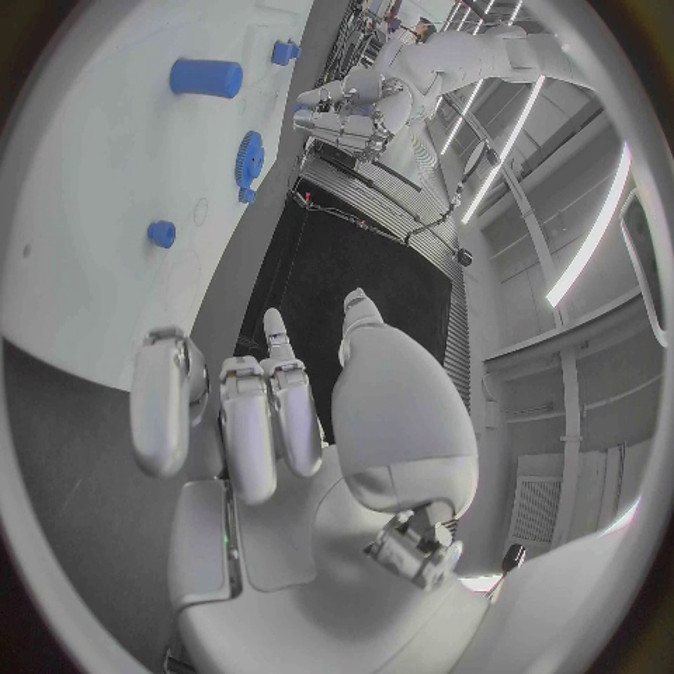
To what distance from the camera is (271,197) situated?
431mm

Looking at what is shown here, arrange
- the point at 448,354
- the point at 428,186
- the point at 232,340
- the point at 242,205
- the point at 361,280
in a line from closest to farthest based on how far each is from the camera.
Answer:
the point at 242,205 < the point at 232,340 < the point at 361,280 < the point at 448,354 < the point at 428,186

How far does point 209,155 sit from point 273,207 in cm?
40.6

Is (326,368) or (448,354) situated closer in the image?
(326,368)

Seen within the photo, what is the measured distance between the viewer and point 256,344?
0.874 m

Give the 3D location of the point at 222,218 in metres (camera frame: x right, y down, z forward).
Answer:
(-0.139, -0.122, 0.201)

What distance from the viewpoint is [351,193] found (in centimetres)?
110.3

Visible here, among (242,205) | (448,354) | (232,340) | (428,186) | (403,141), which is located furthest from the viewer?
(428,186)

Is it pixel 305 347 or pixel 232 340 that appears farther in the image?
pixel 305 347

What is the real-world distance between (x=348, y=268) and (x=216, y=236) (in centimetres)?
90.5

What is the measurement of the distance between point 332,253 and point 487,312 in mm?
2120

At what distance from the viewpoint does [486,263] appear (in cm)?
211.0

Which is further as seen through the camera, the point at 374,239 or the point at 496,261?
the point at 496,261

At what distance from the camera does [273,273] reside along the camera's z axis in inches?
36.39

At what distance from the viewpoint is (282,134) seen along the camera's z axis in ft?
0.987

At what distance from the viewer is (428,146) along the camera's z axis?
84.75 inches

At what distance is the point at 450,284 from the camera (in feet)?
4.487

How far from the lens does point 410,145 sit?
0.653 m

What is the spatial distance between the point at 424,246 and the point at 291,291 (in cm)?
130.4

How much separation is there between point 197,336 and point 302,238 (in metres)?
0.868

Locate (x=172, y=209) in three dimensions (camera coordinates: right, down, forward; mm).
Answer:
(-120, -77, 101)

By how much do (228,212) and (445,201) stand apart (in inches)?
107.38

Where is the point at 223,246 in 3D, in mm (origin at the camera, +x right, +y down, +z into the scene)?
(-155, -105, 237)
